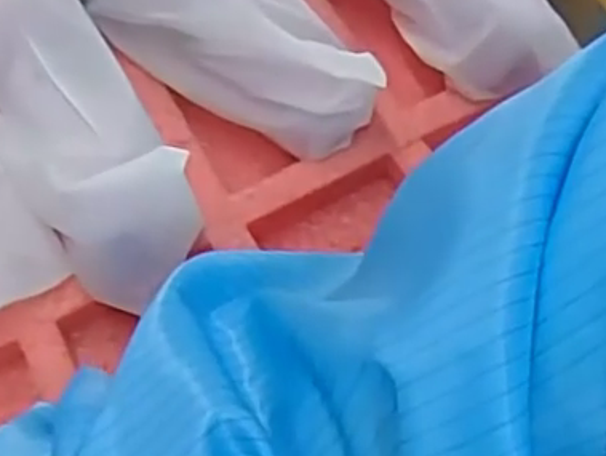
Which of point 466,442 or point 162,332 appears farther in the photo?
point 162,332

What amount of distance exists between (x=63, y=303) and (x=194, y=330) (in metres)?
0.102

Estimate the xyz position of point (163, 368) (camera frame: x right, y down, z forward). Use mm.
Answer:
(-39, 39, 248)

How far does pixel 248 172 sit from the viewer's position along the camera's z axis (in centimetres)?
40.0

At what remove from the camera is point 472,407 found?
21.2 cm

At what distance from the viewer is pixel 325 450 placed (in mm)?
242

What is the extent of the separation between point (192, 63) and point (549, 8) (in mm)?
145

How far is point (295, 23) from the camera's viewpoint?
1.173 feet

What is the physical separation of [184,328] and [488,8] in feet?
0.601

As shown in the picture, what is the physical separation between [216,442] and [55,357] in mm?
125

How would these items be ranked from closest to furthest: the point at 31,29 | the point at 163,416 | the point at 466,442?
the point at 466,442, the point at 163,416, the point at 31,29

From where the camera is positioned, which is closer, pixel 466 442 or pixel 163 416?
pixel 466 442

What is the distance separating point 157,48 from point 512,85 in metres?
0.150

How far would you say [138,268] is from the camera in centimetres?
33.0

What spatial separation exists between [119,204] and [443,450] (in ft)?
0.498

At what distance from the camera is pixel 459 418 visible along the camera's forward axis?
21.4 cm

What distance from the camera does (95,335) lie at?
0.361 metres

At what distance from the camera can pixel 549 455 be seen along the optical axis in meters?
0.207

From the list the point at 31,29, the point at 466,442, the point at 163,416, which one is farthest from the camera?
the point at 31,29

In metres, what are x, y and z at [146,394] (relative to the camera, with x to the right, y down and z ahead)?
(-0.043, 0.045, 0.244)

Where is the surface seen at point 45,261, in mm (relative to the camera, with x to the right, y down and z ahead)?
(-98, 13, 340)

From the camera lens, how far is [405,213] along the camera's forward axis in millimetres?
260
